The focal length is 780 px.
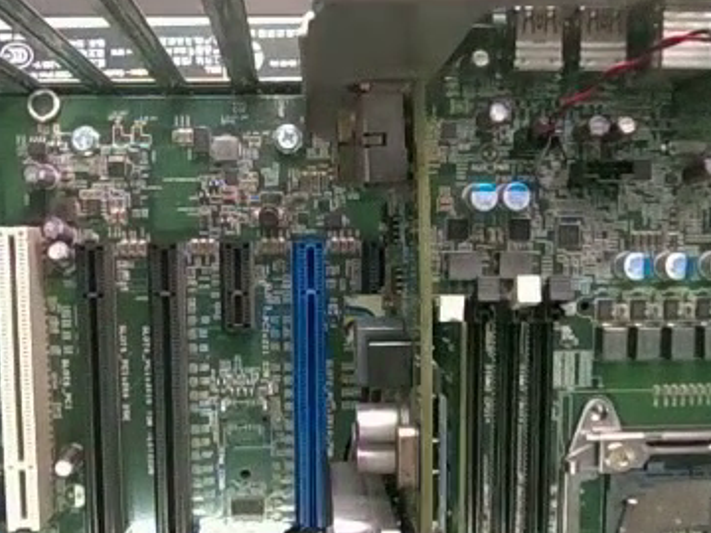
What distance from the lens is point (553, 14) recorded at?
21.6 centimetres

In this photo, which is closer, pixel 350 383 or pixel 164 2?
pixel 164 2

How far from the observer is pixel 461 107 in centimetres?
23.1

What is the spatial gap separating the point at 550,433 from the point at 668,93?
10.6 centimetres

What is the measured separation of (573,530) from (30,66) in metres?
0.20

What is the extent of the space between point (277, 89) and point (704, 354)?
0.15m

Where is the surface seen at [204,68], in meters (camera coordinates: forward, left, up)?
(0.200, 0.039, 0.050)

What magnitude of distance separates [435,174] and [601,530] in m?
0.12

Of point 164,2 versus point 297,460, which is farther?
point 297,460

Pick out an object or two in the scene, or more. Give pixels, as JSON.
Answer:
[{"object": "gpu", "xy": [423, 427]}]

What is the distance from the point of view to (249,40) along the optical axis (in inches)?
6.91

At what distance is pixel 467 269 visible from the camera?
0.23 meters

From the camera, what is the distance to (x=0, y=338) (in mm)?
210

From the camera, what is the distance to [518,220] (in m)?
0.23

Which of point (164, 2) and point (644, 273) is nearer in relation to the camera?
point (164, 2)

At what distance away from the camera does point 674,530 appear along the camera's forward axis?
23.8 cm

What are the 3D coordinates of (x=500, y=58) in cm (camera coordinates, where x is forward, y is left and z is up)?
(22.7, -4.1, 5.9)

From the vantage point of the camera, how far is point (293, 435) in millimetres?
227
